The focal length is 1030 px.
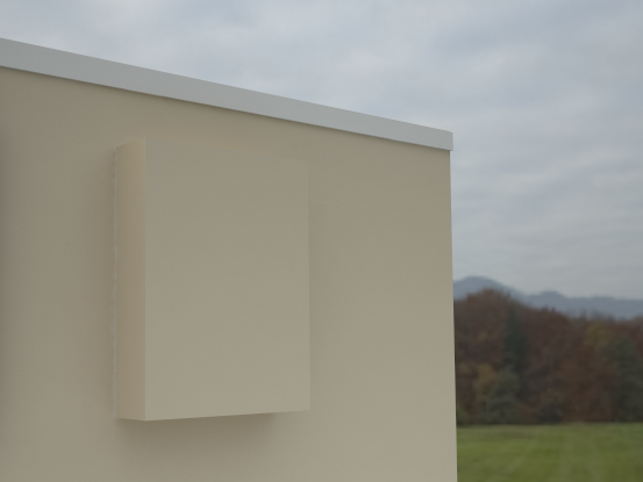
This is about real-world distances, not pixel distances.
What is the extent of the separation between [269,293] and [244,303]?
173 mm

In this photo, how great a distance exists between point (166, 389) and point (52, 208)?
40.3 inches

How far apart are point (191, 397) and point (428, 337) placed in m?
2.12

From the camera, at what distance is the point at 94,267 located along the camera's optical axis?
502cm

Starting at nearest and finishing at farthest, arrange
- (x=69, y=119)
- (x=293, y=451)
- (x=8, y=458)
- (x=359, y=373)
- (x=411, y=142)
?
(x=8, y=458)
(x=69, y=119)
(x=293, y=451)
(x=359, y=373)
(x=411, y=142)

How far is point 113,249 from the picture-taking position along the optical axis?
5.10 m

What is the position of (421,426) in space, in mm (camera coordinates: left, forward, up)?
(-634, 6532, -1182)

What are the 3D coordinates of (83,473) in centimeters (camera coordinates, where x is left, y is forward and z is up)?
(114, 488, -111)

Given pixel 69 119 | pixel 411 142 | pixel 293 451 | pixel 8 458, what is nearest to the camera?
pixel 8 458

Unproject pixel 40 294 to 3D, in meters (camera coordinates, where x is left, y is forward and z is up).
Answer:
(1.32, 4.81, -0.25)

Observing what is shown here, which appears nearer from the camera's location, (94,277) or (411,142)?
(94,277)

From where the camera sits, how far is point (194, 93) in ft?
18.1

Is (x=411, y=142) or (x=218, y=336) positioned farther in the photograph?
(x=411, y=142)

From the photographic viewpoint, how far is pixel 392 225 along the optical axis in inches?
256

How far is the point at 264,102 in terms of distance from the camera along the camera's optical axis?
5.84m

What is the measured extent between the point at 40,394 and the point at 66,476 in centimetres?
42

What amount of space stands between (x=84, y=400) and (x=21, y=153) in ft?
3.97

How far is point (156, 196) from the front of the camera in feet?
16.3

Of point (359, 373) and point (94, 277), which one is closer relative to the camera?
point (94, 277)

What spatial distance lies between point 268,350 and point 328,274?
88cm

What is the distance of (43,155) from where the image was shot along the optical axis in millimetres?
4881

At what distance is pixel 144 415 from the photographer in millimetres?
4821

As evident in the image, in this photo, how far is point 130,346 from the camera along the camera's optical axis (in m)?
4.95
